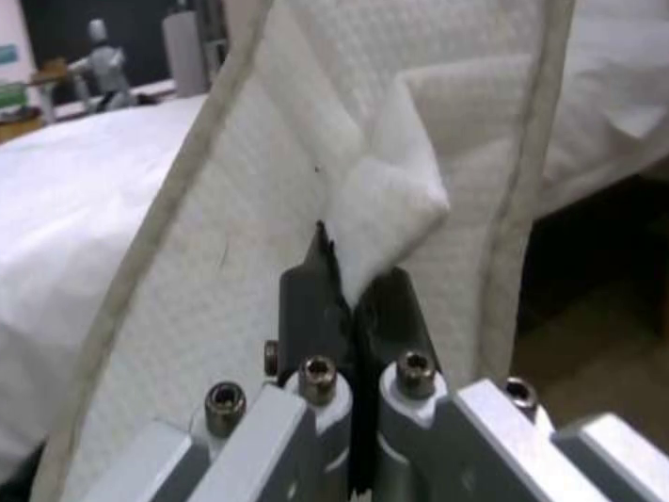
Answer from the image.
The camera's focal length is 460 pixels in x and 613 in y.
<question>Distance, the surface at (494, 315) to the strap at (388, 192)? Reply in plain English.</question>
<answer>As the crow flies, the surface at (494, 315) to the strap at (388, 192) is 4.9 cm.</answer>
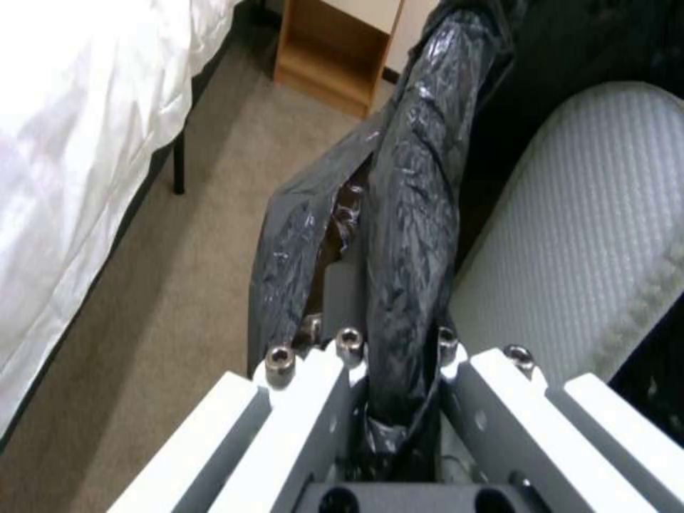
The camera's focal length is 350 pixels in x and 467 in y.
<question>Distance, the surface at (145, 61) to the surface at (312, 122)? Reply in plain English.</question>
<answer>As the crow flies, the surface at (145, 61) to the surface at (312, 122) is 92.3 cm.</answer>
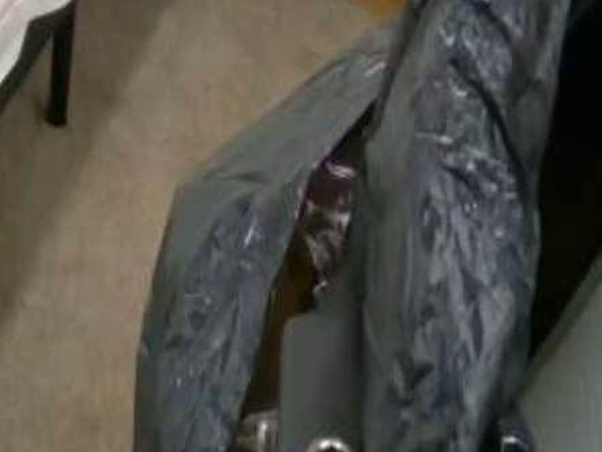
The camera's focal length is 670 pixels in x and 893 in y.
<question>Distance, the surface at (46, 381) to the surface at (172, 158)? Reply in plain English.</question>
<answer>As the crow flies, the surface at (46, 381) to the surface at (172, 158) is 32.9 cm.</answer>
